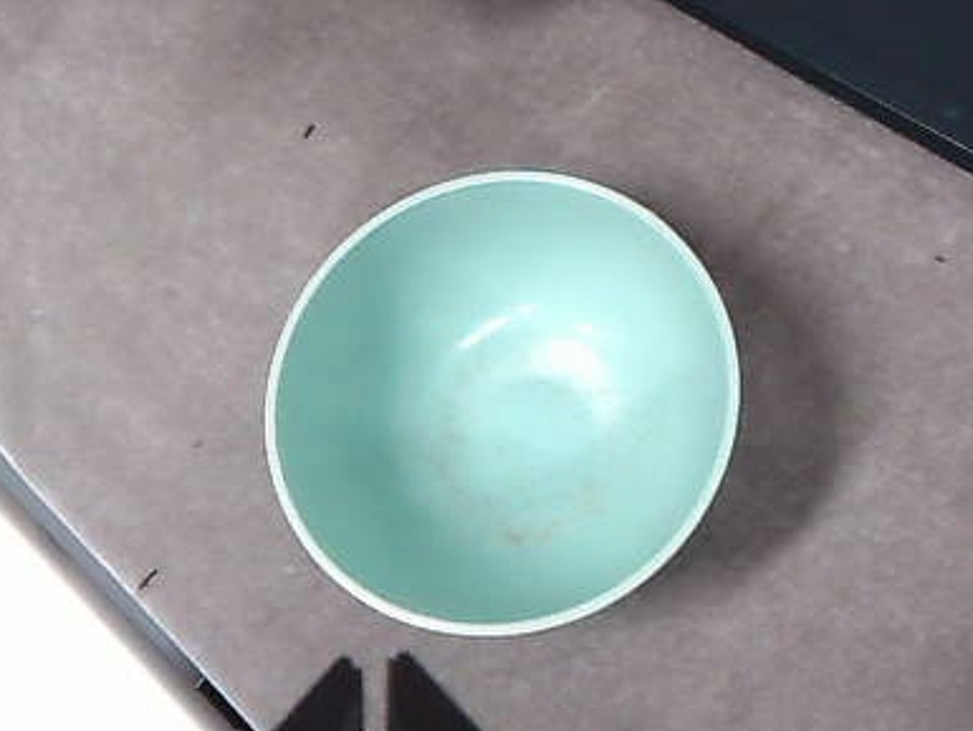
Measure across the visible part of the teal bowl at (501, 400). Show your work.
Real span ≈ 11.8 cm
Opposite edges: (266, 404), (739, 404)
Span in pixels = 739 - 266 = 473 px
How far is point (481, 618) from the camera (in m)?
0.282
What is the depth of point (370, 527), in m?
0.317
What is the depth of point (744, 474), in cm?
31.3
